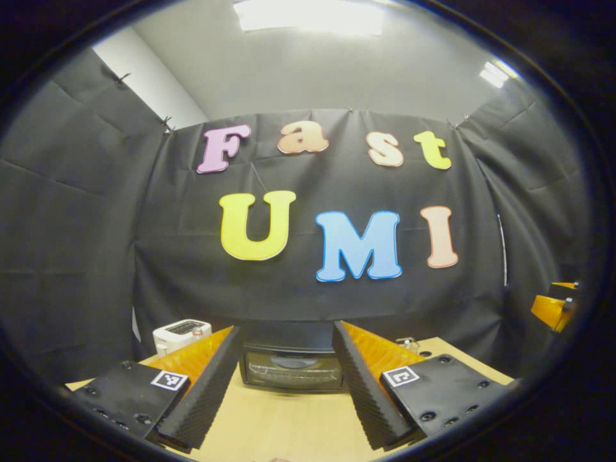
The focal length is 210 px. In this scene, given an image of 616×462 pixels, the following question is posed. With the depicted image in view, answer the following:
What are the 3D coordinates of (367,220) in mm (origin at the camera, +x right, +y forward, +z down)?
(265, 877, -53)

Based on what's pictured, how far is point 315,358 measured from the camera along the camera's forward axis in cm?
42.5

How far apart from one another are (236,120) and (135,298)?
1.33m

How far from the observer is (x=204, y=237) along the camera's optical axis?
2.807 feet

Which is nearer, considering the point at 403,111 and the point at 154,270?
the point at 154,270

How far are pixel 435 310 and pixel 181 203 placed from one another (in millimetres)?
1387

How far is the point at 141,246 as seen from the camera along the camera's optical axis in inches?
31.41

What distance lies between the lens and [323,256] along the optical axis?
32.99 inches

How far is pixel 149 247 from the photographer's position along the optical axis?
2.636 ft

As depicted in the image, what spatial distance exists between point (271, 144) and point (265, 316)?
3.154 ft

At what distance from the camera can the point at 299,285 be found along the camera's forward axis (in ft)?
2.65

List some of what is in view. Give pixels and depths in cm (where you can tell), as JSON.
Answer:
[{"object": "wooden worktop", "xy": [282, 423]}, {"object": "electric oven", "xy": [291, 369], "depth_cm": 42.7}, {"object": "white toaster", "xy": [179, 334], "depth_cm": 49.1}]

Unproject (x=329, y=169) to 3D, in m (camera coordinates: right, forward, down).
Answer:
(0.109, 0.950, -0.335)

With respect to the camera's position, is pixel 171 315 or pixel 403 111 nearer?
pixel 171 315

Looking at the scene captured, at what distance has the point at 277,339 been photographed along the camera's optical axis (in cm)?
74.4

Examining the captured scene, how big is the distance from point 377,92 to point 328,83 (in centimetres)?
61.3

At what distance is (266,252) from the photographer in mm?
832

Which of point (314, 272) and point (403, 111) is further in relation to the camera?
point (403, 111)
